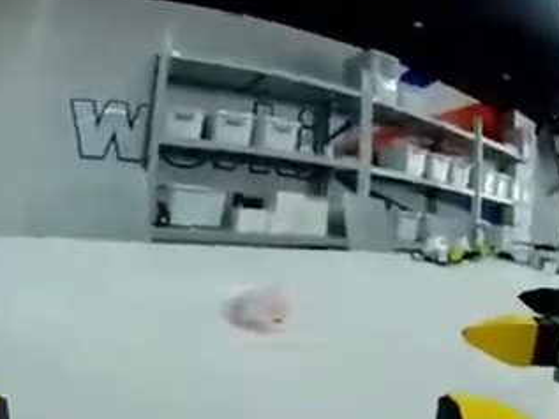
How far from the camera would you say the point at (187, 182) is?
2881 mm.
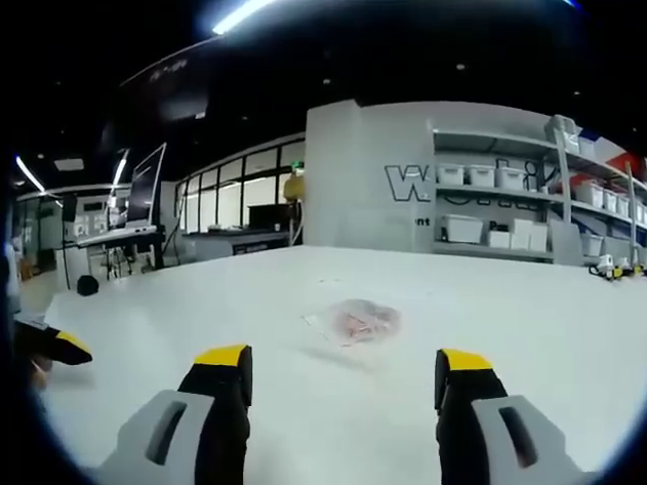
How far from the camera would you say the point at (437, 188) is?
1809 mm.
